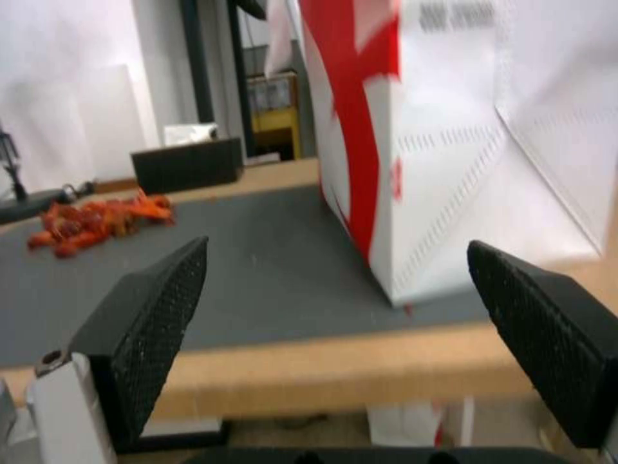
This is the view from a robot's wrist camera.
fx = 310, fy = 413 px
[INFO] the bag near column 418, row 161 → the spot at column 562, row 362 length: 16.2 cm
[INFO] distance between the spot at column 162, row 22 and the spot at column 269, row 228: 71.7 cm
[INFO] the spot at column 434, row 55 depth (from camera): 21.1 cm
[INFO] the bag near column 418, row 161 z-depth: 22.5 cm
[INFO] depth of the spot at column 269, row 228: 44.0 cm
